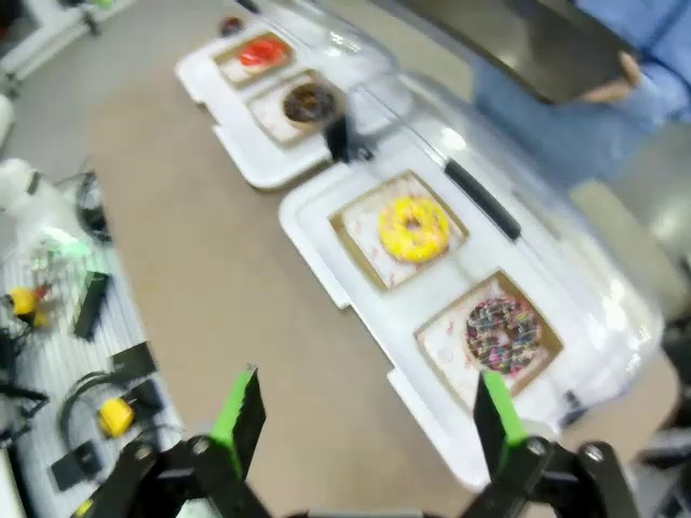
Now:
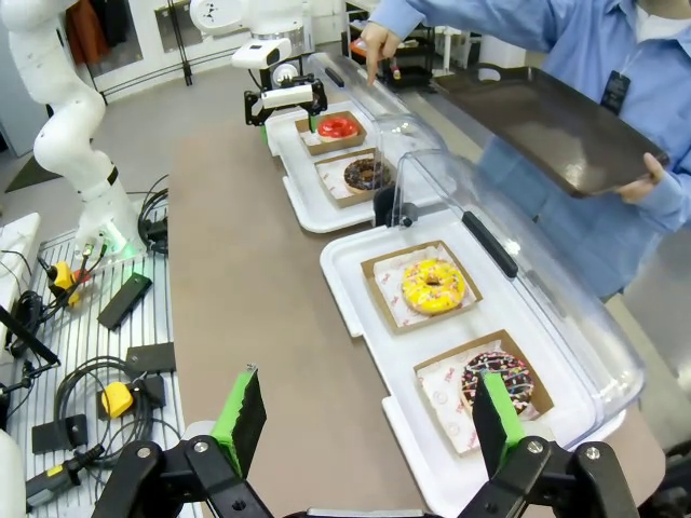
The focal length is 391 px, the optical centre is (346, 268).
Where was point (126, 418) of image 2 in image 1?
[131, 432]
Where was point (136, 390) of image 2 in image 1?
[134, 400]
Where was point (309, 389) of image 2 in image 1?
[306, 374]
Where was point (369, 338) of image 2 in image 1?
[357, 305]
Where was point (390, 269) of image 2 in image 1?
[360, 214]
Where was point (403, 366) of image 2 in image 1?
[400, 330]
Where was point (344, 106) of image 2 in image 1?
[264, 26]
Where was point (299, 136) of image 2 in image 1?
[221, 73]
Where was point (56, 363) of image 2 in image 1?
[46, 399]
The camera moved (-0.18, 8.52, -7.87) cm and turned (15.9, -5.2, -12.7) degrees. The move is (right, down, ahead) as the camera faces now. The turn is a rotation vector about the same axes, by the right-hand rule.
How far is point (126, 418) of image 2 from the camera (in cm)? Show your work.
Match in image 1: (131, 432)
Lens distortion: too large to triangulate
Depth ≈ 60.2 cm
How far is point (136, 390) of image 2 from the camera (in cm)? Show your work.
Match in image 1: (134, 400)
Lens distortion: too large to triangulate
Depth ≈ 62.2 cm
